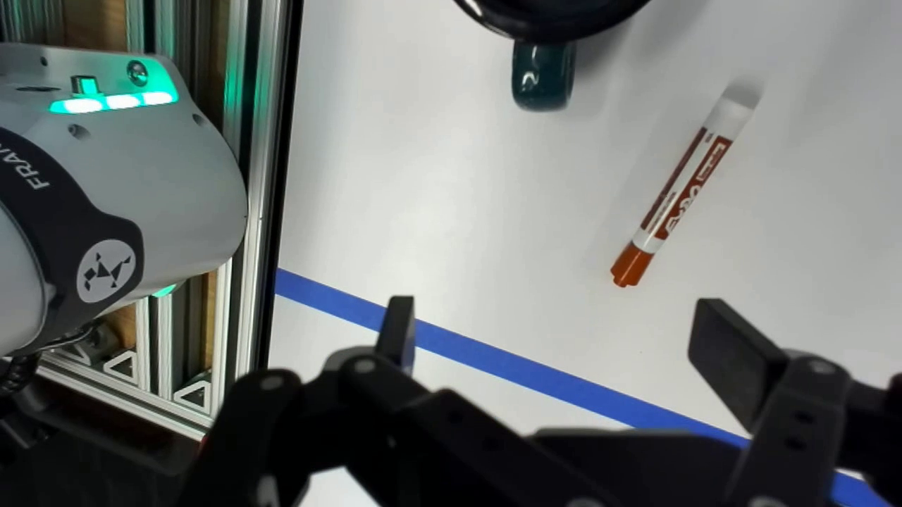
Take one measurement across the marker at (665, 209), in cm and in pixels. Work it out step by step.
Real size ~ 11.9 cm
Opposite edges: (616, 284), (738, 102)
Size in pixels = sqrt((738 - 616)**2 + (284 - 102)**2) = 219 px
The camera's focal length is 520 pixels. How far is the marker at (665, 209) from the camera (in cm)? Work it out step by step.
Distance = focal length * real size / size in pixels = 520 * 11.9 / 219 = 28.3 cm
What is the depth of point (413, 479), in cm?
9.7
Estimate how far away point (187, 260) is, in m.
0.339
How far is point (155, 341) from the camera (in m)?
0.454
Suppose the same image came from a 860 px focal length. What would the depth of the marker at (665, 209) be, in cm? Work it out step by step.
Distance = focal length * real size / size in pixels = 860 * 11.9 / 219 = 46.7 cm
